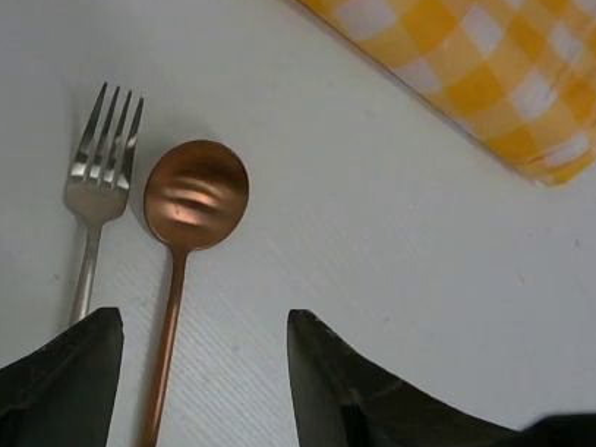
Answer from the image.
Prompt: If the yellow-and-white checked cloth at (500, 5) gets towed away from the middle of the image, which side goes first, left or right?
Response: right

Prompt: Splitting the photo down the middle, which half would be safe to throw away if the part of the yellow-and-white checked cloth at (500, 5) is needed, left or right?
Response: left

